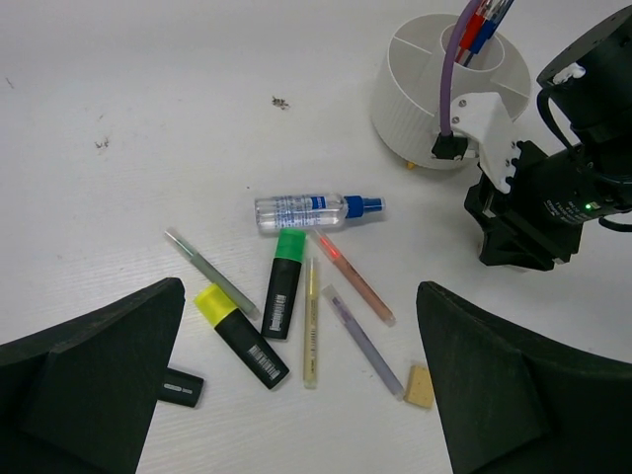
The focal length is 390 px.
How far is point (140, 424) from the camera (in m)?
0.114
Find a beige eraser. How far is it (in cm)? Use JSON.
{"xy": [420, 394], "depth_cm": 33.7}
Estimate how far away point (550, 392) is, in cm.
6.6
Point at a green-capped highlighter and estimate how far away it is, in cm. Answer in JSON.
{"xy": [290, 246], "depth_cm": 36.9}
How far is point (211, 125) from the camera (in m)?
0.429
